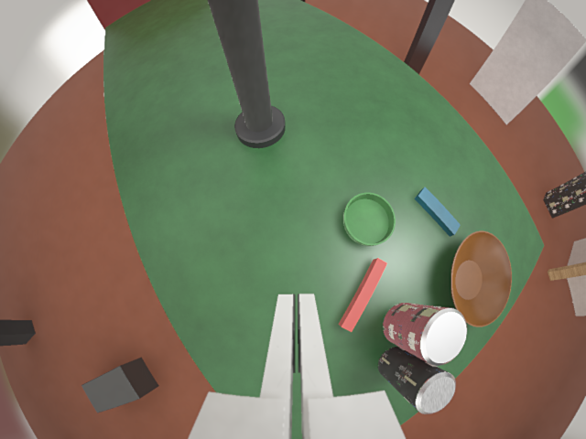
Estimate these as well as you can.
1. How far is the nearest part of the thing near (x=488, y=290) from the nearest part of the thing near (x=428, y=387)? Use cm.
Roughly 8.9 cm
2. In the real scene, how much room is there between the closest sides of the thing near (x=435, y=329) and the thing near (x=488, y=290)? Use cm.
Roughly 4.2 cm
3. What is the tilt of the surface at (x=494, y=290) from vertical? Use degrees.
Roughly 47 deg
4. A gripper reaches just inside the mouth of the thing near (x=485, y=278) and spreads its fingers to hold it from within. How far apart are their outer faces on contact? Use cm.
Roughly 15.3 cm
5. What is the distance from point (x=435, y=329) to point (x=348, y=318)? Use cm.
Roughly 12.4 cm
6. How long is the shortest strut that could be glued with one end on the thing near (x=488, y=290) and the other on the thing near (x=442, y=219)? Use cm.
Roughly 2.5 cm
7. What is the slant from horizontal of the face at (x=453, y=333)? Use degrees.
Roughly 0 deg
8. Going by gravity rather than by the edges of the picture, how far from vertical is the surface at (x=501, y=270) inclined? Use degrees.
Roughly 43 deg
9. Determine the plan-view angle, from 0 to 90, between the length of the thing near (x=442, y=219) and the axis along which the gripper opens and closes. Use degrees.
Roughly 46 deg
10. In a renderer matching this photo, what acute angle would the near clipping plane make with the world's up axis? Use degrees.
Roughly 75 deg
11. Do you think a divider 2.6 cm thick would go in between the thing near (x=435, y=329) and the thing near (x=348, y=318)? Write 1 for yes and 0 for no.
1
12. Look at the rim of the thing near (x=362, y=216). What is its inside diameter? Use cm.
Roughly 7.6 cm
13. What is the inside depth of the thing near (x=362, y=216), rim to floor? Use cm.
Roughly 1.7 cm
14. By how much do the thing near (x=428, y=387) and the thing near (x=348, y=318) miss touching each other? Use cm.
Roughly 7.0 cm
